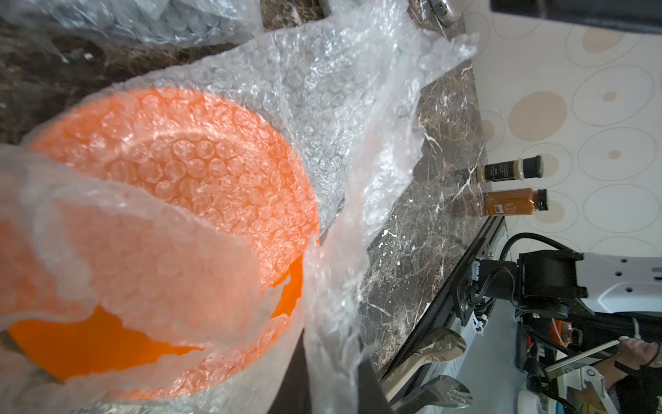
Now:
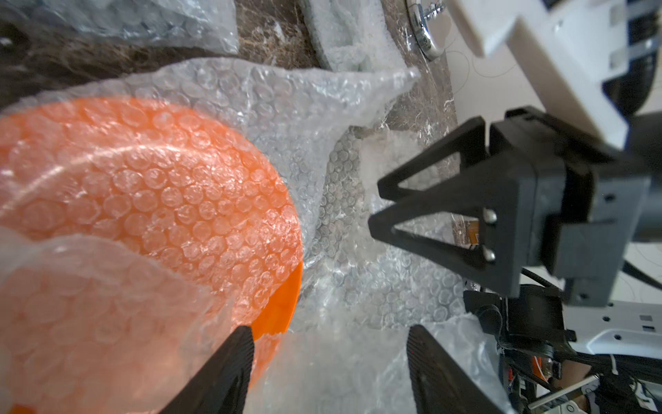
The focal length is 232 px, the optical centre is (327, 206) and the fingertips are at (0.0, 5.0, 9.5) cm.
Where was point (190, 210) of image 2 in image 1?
[231, 180]
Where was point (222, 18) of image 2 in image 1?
[250, 13]
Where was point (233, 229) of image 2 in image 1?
[265, 202]
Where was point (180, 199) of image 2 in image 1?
[224, 169]
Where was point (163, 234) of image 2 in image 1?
[209, 198]
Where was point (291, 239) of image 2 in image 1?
[313, 216]
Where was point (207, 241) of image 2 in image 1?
[242, 209]
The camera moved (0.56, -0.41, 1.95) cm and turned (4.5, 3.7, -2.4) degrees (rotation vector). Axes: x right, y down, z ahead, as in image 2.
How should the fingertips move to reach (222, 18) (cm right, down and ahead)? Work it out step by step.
Same point in image 1: (250, 13)
Lens distortion: small
Corrected for the turn = (250, 13) rotated by (-4.5, -3.7, 2.4) degrees = (246, 35)
Disparity in x = 246 − 222 = 24 px
Pixels from centre = 246 − 327 = -81 px
Depth = (focal length × move right − pixels from centre × move ahead) ÷ disparity = (232 × 0.56 − (-81) × 1.95) ÷ 24 = (129.92 − (-157.95)) ÷ 24 = 287.87 ÷ 24 = 12.0 cm
Right of the camera ≈ -5.5 cm
Down from the camera ≈ -9.2 cm
From the fingertips = (right, down, depth) − fingertips = (-5.5, -9.2, 12.0) − (0.0, 5.0, 9.5) = (-5.5, -14.2, 2.5) cm
Between the fingers? no
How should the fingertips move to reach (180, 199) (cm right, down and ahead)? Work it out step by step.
Same point in image 1: (224, 169)
Lens distortion: small
Corrected for the turn = (224, 169) rotated by (-4.5, -3.7, 2.4) degrees = (208, 182)
Disparity in x = 208 − 180 = 28 px
Pixels from centre = 208 − 327 = -119 px
Depth = (focal length × move right − pixels from centre × move ahead) ÷ disparity = (232 × 0.56 − (-119) × 1.95) ÷ 28 = (129.92 − (-232.05)) ÷ 28 = 361.97 ÷ 28 = 12.9 cm
Right of the camera = (x − centre x) × depth ÷ focal length = (180 − 327) × 12.9 ÷ 232 = -8.2 cm
Down from the camera = (y − centre y) × depth ÷ focal length = (199 − 206) × 12.9 ÷ 232 = -0.4 cm
From the fingertips = (right, down, depth) − fingertips = (-8.2, -0.4, 12.9) − (0.0, 5.0, 9.5) = (-8.2, -5.4, 3.4) cm
Between the fingers? no
